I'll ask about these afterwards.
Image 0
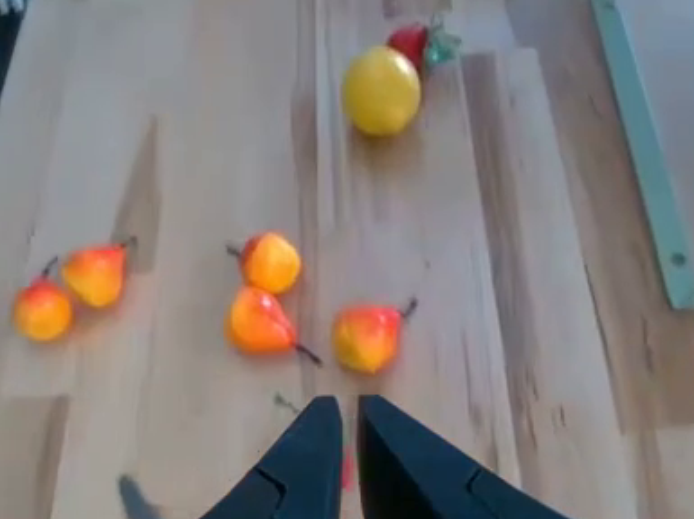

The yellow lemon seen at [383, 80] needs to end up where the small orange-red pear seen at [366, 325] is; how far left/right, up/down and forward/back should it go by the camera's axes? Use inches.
0.5in left; 5.1in down; 1.8in back
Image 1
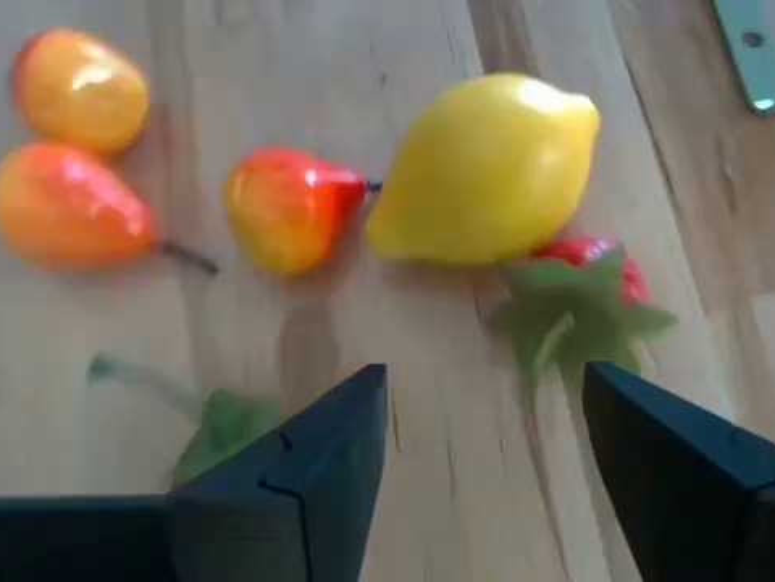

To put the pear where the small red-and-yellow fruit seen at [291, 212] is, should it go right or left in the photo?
right
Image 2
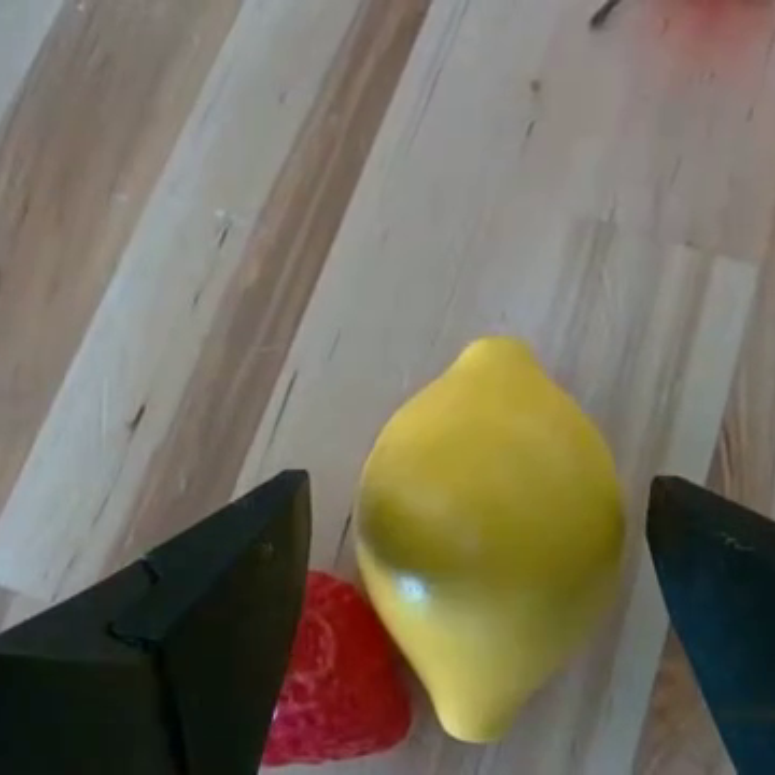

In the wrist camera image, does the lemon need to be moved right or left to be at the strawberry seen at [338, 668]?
left
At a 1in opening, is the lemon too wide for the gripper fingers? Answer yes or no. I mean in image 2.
yes
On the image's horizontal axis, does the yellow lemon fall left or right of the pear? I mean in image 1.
right
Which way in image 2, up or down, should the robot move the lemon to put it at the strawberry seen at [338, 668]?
down
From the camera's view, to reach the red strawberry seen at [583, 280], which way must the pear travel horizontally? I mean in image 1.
right
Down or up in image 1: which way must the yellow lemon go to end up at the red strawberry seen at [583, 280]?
down
